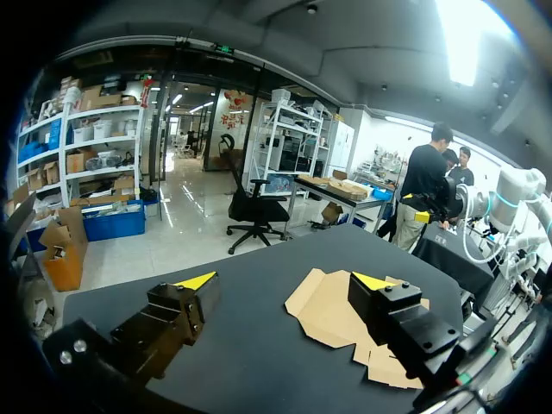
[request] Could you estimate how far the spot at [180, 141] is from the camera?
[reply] Roughly 4.07 m
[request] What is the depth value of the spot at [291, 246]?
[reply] Roughly 0.61 m
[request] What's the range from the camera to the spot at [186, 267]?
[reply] Roughly 1.34 m
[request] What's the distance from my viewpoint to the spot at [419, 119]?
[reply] Roughly 2.85 m
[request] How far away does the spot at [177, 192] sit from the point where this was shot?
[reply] Roughly 2.84 m
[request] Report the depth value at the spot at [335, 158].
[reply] Roughly 3.84 m
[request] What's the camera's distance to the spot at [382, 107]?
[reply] Roughly 3.41 m
